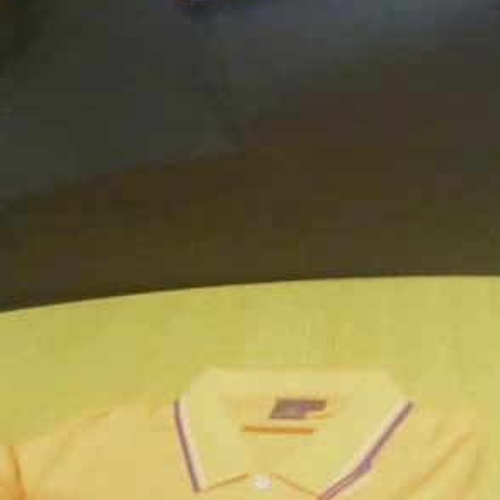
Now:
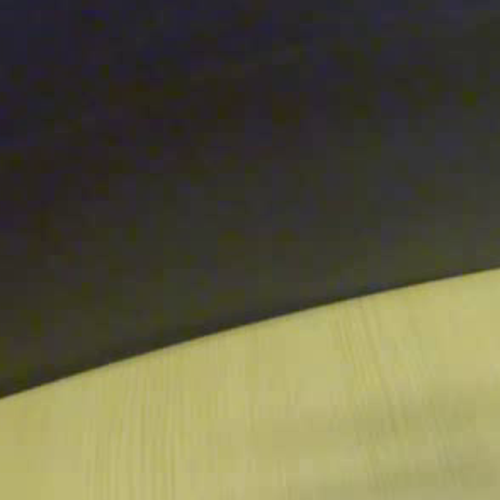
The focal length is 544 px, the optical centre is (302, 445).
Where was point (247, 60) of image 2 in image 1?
[438, 130]
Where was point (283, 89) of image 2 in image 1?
[450, 149]
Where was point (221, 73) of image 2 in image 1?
[424, 134]
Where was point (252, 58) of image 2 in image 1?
[440, 130]
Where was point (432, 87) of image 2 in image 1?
out of view
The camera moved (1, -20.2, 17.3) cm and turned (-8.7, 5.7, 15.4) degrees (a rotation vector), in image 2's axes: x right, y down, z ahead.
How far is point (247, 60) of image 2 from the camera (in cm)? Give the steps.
Same point in image 1: (438, 130)
Lens distortion: too large to triangulate
Depth by eye ≈ 17.3 cm
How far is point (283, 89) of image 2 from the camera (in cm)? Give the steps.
Same point in image 1: (450, 149)
Lens distortion: too large to triangulate
Depth by eye ≈ 19.1 cm
